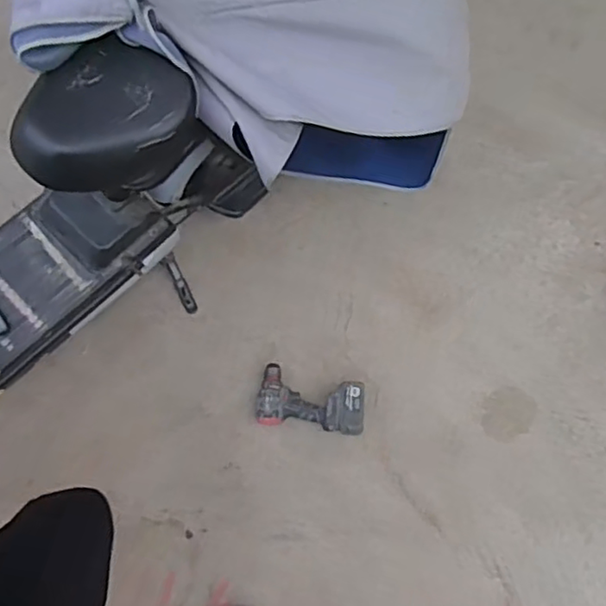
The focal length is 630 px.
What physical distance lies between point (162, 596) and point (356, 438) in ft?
1.675

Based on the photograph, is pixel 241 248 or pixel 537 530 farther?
pixel 241 248

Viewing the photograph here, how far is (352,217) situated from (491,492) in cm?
73.4

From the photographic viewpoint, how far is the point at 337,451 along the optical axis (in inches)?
54.05

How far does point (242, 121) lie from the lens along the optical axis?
103.8 cm

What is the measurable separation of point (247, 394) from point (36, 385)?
47.8 cm

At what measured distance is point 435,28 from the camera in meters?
1.165

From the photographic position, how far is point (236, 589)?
131.1 cm

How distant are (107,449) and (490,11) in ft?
5.340

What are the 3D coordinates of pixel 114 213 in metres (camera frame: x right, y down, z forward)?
(-0.373, -0.178, 1.249)

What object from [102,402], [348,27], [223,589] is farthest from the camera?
[102,402]

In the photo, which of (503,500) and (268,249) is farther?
(268,249)

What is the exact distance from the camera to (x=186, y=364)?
146.4cm

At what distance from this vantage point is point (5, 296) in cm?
123.1

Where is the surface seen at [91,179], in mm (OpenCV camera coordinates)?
(-341, -200, 1022)

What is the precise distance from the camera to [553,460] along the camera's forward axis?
1.379m

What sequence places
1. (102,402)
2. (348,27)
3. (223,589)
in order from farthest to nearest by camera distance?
(102,402) > (223,589) > (348,27)

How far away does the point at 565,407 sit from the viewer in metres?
1.414

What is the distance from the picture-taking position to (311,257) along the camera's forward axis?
1558mm

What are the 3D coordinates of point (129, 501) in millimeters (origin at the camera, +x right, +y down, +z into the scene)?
(-374, 431, 1372)

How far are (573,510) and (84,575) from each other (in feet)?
3.438

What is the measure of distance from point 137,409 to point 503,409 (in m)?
0.834

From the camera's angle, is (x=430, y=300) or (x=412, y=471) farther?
(x=430, y=300)
